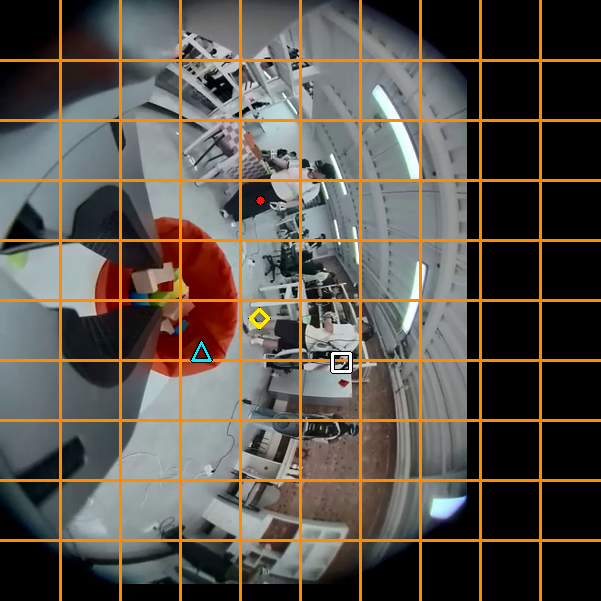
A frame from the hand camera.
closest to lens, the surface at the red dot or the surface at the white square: the surface at the white square
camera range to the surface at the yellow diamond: 2.2m
